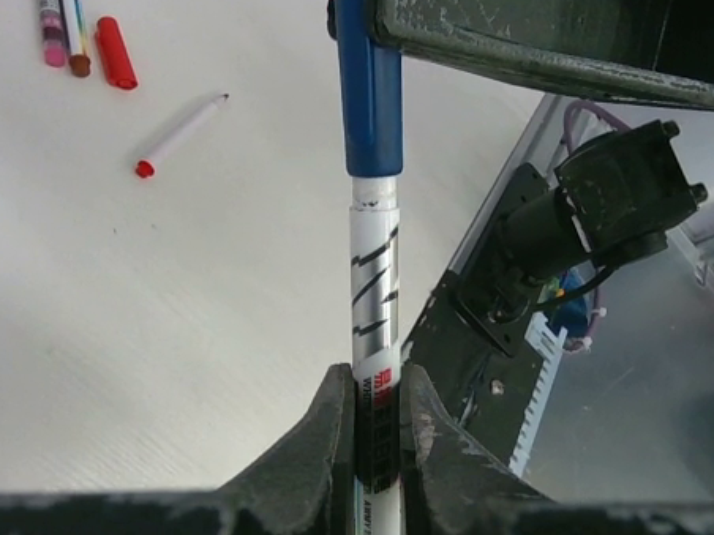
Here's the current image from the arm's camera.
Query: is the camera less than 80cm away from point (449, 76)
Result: yes
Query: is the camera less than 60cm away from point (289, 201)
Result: yes
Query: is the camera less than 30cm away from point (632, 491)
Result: no
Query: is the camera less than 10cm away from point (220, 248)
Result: no
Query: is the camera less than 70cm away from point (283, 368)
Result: yes
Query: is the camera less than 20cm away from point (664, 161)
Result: no
